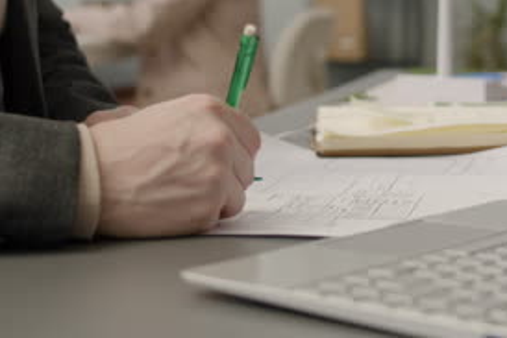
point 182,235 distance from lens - 118.8 cm
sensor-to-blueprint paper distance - 132.4 cm
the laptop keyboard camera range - 99.2 cm
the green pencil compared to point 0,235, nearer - point 0,235
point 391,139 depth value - 148.7 cm
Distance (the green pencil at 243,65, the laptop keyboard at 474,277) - 39.5 cm
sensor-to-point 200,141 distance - 117.6 cm
